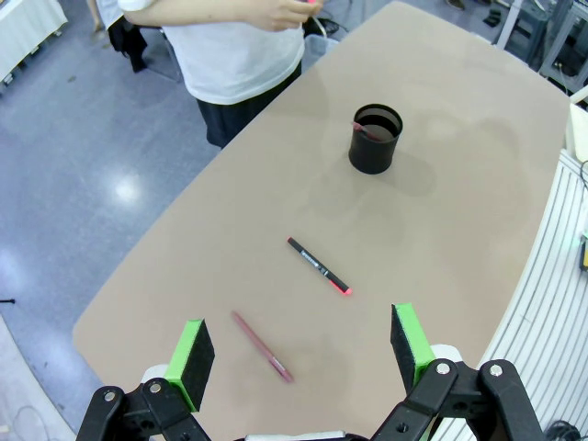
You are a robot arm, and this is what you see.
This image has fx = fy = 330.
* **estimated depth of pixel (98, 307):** 53.1 centimetres.
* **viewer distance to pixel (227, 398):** 46.5 centimetres.
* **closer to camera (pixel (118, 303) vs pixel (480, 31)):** Pixel (118, 303).
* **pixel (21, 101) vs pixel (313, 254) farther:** Pixel (21, 101).
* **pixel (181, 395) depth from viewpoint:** 11.2 centimetres.
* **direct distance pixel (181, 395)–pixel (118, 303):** 50.7 centimetres.
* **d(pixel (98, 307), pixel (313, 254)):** 40.7 centimetres.
